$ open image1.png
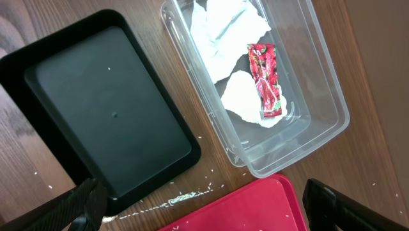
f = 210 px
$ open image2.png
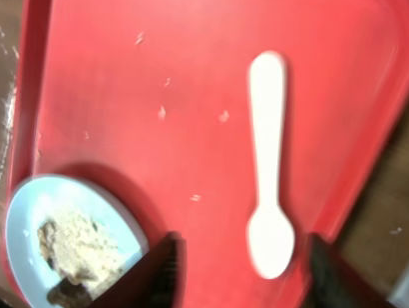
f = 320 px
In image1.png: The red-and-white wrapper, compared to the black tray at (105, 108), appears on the right side in the image.
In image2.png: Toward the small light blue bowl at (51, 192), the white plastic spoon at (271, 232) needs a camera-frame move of 209 millimetres to the left, 14 millimetres up and 75 millimetres forward.
